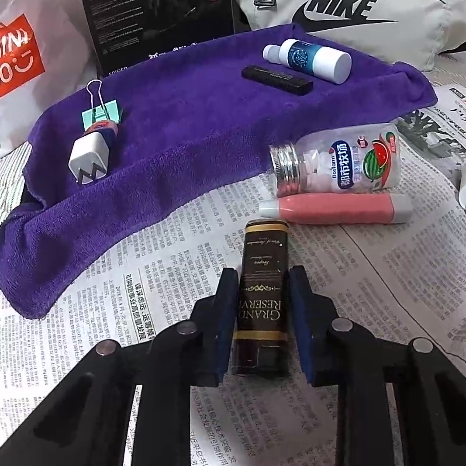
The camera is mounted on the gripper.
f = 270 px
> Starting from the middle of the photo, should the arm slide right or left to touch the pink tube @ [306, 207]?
right
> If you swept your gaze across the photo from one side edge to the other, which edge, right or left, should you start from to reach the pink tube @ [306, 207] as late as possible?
left
